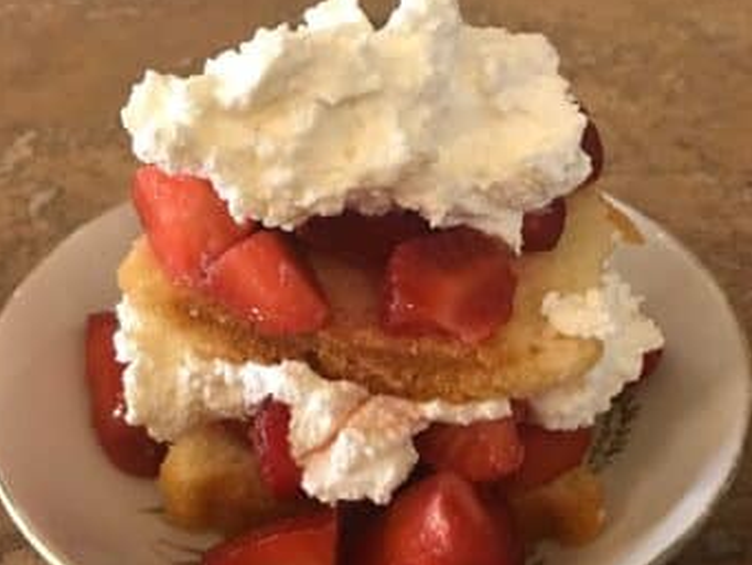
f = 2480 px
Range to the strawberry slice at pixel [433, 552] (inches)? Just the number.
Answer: 16
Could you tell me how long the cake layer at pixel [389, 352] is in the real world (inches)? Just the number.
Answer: 3
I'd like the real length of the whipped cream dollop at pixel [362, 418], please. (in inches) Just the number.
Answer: 4
